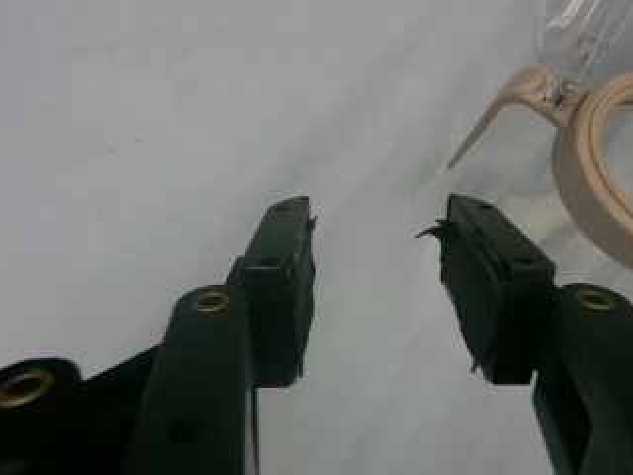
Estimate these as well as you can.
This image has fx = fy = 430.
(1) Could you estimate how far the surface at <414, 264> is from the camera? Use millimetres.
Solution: About 224 mm.
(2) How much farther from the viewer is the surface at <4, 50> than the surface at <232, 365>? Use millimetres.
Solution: About 206 mm.
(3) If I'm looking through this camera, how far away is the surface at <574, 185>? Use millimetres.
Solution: About 138 mm.
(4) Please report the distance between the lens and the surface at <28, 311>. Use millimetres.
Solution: About 205 mm.
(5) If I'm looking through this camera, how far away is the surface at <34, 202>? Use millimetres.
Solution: About 228 mm.
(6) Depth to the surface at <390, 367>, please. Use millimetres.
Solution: About 202 mm.
